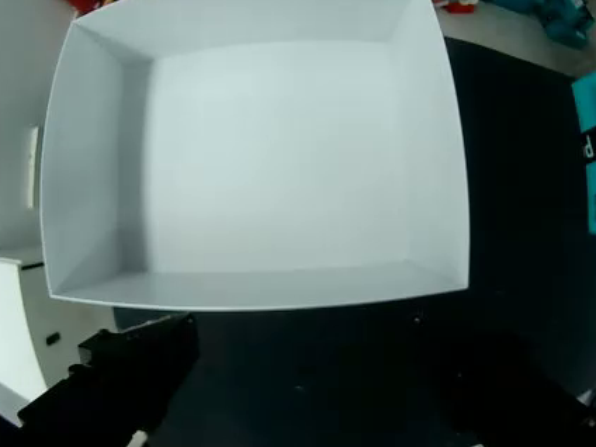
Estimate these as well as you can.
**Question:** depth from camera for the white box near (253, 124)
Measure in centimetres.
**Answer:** 34.0 centimetres or so.

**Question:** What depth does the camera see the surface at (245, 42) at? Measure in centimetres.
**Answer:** Somewhere near 33.2 centimetres.

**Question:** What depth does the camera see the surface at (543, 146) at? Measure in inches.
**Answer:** It's about 13.3 inches away.

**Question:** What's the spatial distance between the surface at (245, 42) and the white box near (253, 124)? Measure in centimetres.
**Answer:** It comes to 11.8 centimetres.

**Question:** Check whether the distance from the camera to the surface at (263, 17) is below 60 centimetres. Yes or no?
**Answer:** yes

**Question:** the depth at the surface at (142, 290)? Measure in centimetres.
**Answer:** 25.6 centimetres or so.

